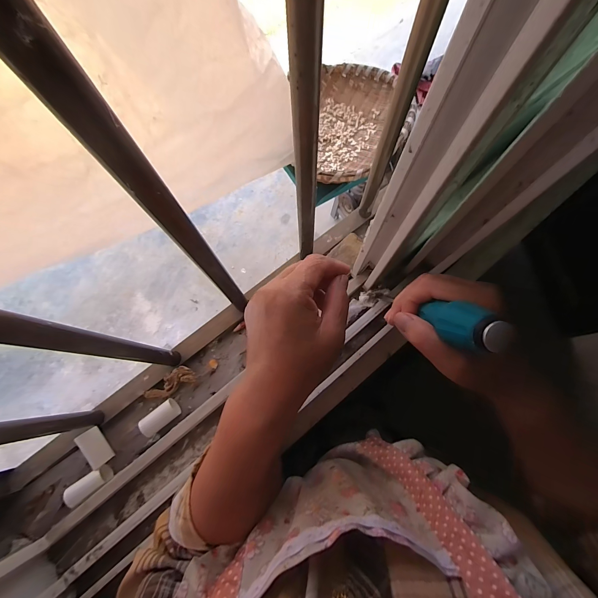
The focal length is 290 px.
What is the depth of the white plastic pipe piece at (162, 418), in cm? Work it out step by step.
Opposite edges: (141, 433), (177, 403)
Actual span ~ 5.8 cm
Span in the image = sqrt((177 - 141)**2 + (433 - 403)**2) = 47 px
Distance from the camera = focal length * actual span / span in the image = 290 * 5.8 / 47 = 35.8 cm
